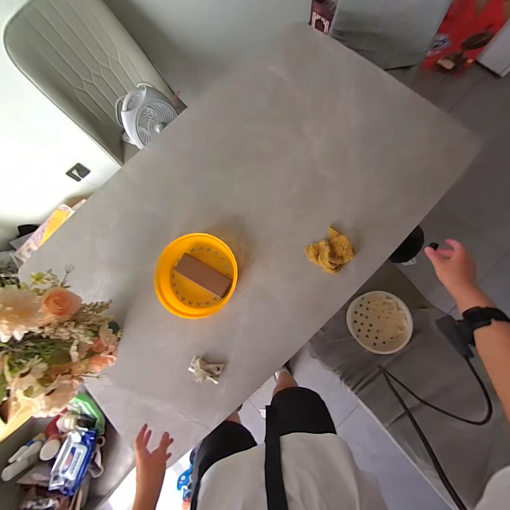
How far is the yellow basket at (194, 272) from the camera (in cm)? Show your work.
Edge pixels: (195, 233), (195, 319)
Actual span ≈ 23.5 cm
Apparent span = 319 − 233 = 86 px
Focal length ≈ 220 px
Depth = focal length × actual span ÷ apparent span = 220 × 23.5 ÷ 86 = 60.1 cm
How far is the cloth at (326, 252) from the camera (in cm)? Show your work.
Edge pixels: (316, 264), (346, 236)
Actual span ≈ 11.1 cm
Apparent span = √((346 − 316)² + (264 − 236)²) = 41 px
Depth = focal length × actual span ÷ apparent span = 220 × 11.1 ÷ 41 = 59.6 cm
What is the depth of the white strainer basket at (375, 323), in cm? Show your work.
Edge pixels: (346, 323), (413, 323)
Actual span ≈ 23.5 cm
Apparent span = 413 − 346 = 67 px
Depth = focal length × actual span ÷ apparent span = 220 × 23.5 ÷ 67 = 77.2 cm
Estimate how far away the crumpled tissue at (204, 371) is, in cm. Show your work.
Edge pixels: (189, 366), (220, 376)
Actual span ≈ 8.5 cm
Apparent span = √((220 − 189)² + (376 − 366)²) = 33 px
Depth = focal length × actual span ÷ apparent span = 220 × 8.5 ÷ 33 = 56.7 cm
